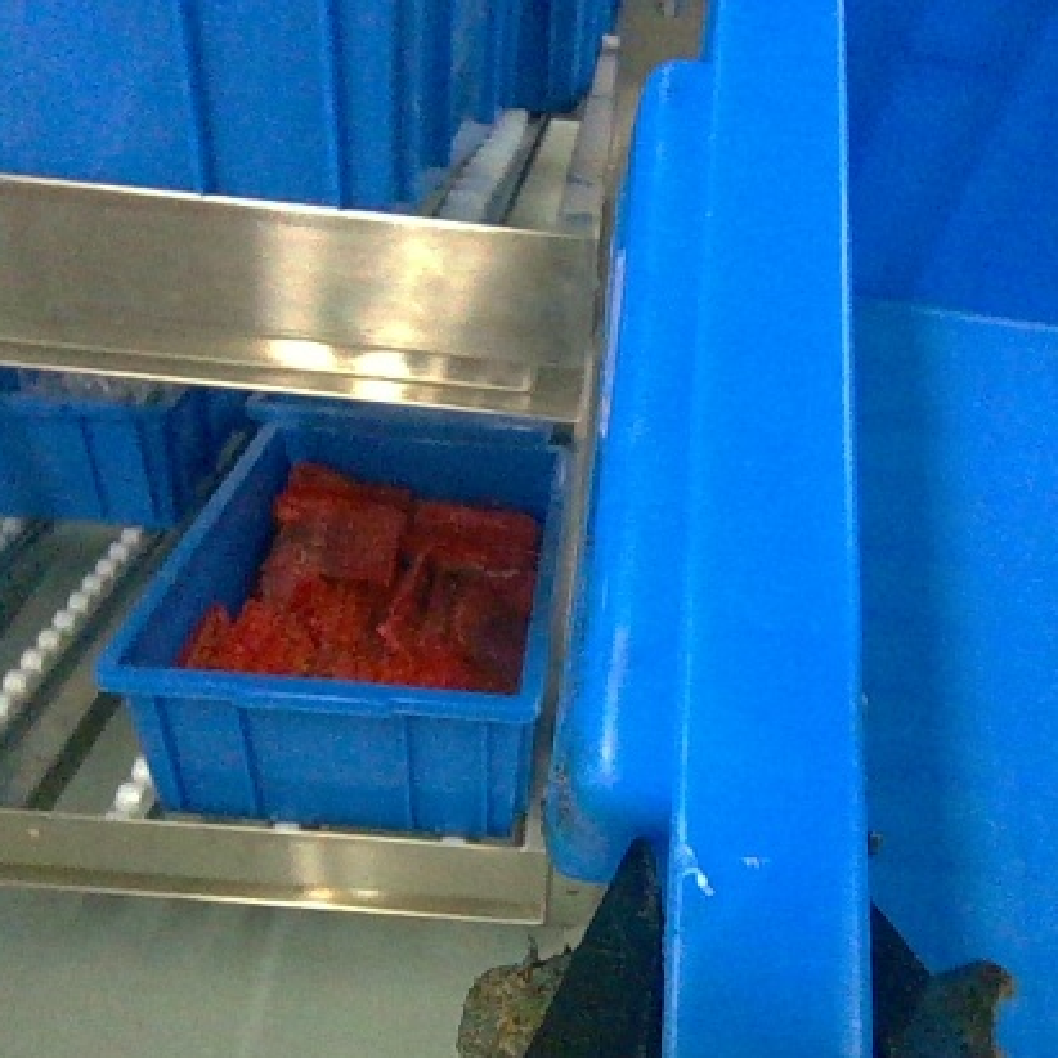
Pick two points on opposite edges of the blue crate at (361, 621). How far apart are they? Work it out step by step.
Physical span ≈ 34.7 cm
Endpoints: (143, 600), (548, 639)
Span in the image = √((548 - 143)² + (639 - 600)²) = 407 px
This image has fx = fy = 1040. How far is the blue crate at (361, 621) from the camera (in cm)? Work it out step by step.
Distance = focal length · physical span / span in the image = 1040 · 34.7 / 407 = 88.7 cm
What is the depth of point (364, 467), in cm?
113.7
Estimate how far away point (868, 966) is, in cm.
7.2
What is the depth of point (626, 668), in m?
0.084
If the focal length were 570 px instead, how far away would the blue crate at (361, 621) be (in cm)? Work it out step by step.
Distance = focal length · physical span / span in the image = 570 · 34.7 / 407 = 48.6 cm
